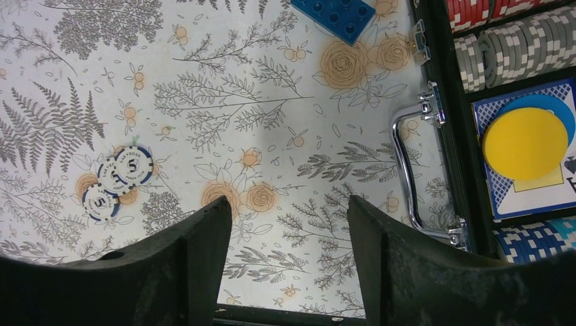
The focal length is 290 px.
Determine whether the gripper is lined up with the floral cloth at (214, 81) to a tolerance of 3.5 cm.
No.

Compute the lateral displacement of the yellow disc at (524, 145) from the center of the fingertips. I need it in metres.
Right: 0.16 m.

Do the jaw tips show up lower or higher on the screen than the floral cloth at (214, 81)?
Lower.

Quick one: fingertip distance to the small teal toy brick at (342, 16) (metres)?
Approx. 0.17 m.

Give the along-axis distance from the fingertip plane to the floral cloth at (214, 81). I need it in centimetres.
Approx. 15 cm.

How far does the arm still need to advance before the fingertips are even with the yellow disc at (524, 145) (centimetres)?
Approx. 6 cm.

